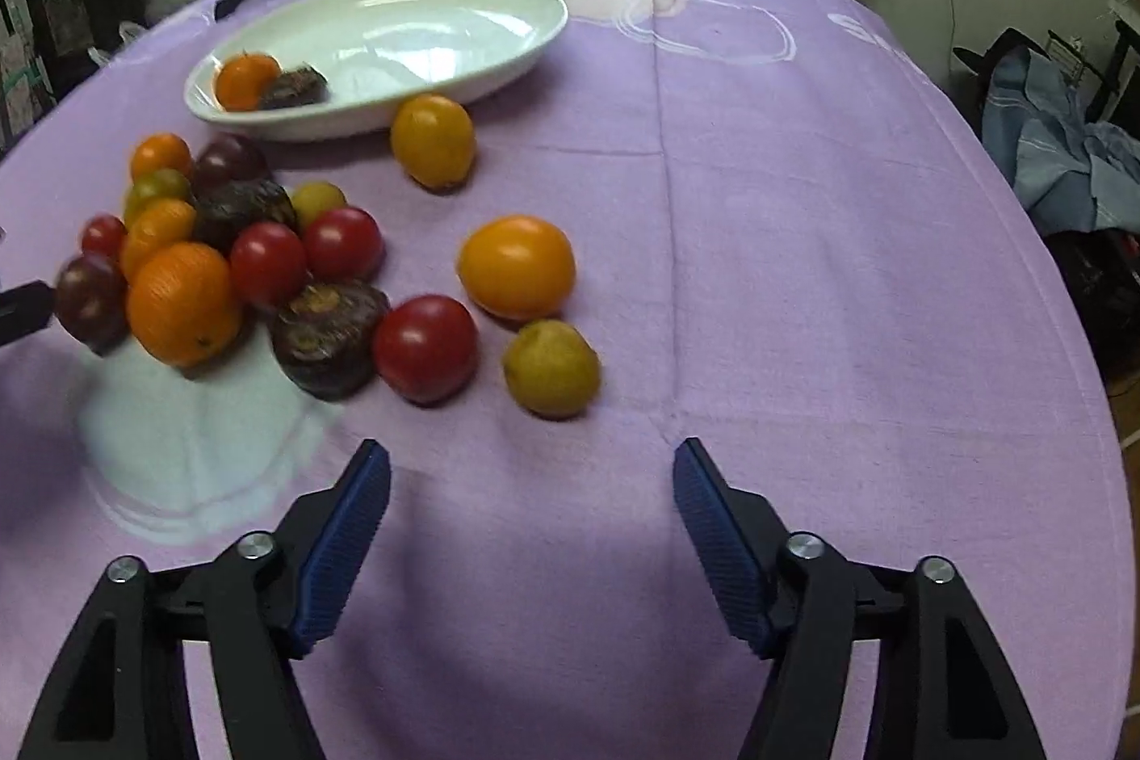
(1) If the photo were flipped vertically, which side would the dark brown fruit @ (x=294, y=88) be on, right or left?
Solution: Left
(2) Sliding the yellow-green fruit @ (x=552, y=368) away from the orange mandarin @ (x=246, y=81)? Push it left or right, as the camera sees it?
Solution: Right
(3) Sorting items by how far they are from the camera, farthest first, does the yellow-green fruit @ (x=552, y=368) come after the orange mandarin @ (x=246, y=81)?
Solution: Yes
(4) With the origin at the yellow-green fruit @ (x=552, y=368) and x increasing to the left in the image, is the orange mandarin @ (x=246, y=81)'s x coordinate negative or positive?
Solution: Positive
